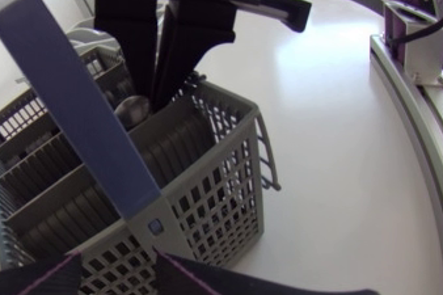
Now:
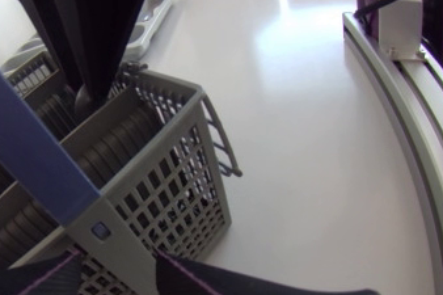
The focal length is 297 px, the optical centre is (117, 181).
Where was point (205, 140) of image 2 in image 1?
[253, 154]
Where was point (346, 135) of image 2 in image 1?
[370, 154]
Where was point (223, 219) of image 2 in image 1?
[257, 228]
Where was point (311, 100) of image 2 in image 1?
[338, 118]
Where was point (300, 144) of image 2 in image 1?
[328, 160]
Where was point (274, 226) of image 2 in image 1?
[303, 236]
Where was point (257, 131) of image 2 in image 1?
[288, 145]
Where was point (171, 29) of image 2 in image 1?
hidden
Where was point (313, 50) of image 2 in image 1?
[340, 69]
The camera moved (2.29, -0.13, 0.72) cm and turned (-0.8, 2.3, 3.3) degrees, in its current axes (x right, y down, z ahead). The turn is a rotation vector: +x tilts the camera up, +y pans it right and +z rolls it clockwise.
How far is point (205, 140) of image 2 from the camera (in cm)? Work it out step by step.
Same point in image 1: (253, 154)
Lens distortion: too large to triangulate
Depth ≈ 13.9 cm
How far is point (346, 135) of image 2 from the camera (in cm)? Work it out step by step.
Same point in image 1: (370, 154)
Lens distortion: too large to triangulate
Depth ≈ 19.8 cm
